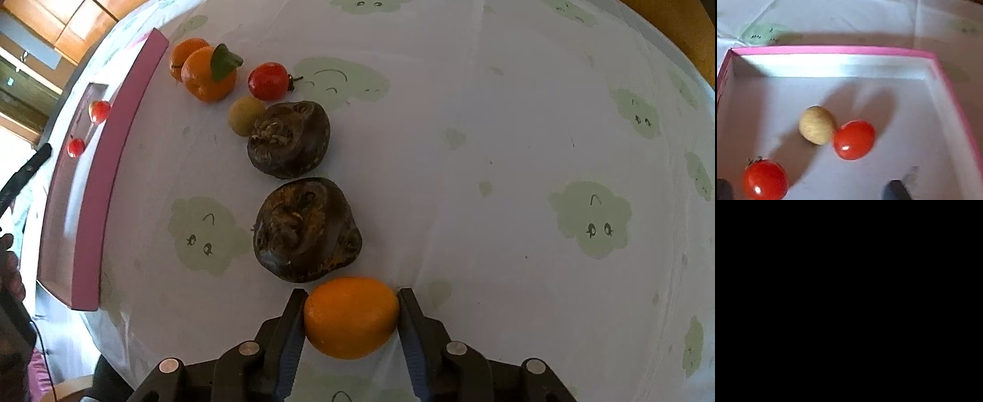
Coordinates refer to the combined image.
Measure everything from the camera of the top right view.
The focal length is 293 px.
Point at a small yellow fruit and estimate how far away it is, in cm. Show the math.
Location: (817, 125)
Opposite edges: (800, 115), (834, 135)
Size in pixels = √((834 - 800)² + (135 - 115)²) = 39 px
Physical size ≈ 2.7 cm
Depth = focal length · physical size / size in pixels = 293 · 2.7 / 39 = 20.3 cm
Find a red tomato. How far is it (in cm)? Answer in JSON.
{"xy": [765, 181], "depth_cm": 16.9}
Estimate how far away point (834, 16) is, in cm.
33.9
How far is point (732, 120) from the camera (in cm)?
22.8
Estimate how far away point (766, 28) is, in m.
0.32
